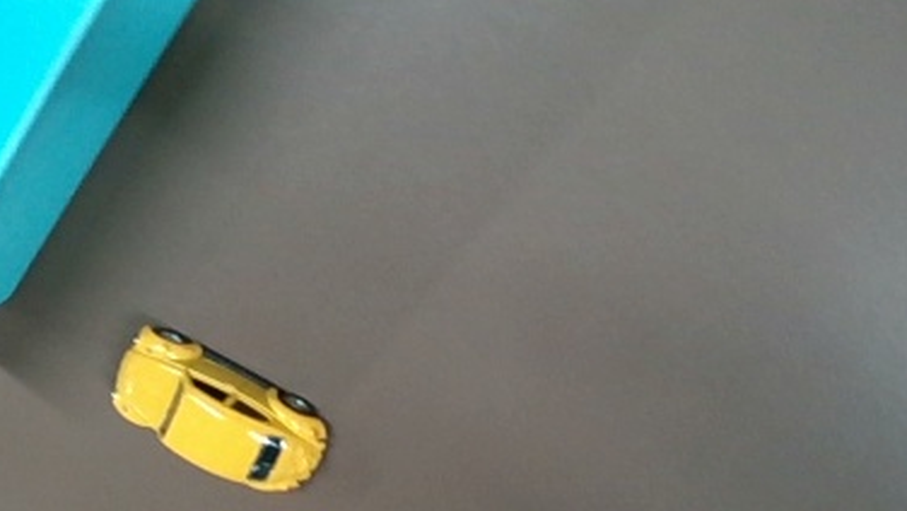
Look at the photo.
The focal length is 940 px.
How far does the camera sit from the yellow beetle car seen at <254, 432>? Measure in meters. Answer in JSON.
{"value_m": 0.430}
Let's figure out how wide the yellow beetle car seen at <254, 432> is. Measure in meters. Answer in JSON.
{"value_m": 0.050}
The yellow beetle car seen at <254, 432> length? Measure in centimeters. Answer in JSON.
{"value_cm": 10.5}
